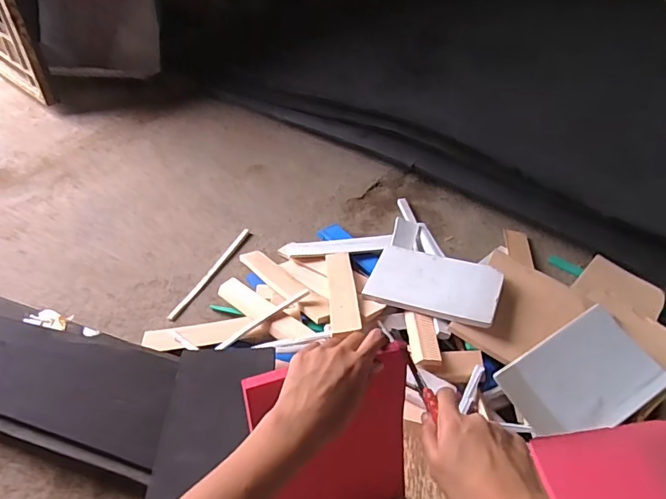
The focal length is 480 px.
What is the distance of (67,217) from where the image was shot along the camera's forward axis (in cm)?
114.2

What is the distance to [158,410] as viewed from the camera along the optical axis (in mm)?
694

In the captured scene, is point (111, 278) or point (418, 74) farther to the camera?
point (418, 74)

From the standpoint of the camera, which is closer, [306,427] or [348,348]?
[306,427]

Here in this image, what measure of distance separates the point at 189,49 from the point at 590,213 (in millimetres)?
1619

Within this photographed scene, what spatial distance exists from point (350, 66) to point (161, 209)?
0.98 metres

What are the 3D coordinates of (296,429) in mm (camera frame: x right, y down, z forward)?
(-28, 138, 367)

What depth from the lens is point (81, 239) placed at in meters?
1.08

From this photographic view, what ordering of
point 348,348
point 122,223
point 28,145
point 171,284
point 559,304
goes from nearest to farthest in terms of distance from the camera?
point 348,348 < point 559,304 < point 171,284 < point 122,223 < point 28,145

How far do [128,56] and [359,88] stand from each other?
87.0 cm

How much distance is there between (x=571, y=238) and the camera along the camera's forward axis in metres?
1.07

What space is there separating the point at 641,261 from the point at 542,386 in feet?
1.52

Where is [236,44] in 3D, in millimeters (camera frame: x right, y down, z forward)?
(-394, -835, 1944)

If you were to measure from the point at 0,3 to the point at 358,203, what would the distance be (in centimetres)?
117.8

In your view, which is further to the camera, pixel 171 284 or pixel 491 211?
pixel 491 211

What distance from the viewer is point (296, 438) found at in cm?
36.2

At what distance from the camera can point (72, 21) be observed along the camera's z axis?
5.795 feet

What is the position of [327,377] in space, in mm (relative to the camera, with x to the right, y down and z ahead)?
(-5, 109, 406)

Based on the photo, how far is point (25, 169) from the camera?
1.30 meters

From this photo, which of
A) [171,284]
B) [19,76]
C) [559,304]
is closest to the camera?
[559,304]

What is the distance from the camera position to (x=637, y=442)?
669 millimetres

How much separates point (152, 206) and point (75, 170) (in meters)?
0.30

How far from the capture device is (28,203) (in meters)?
1.19
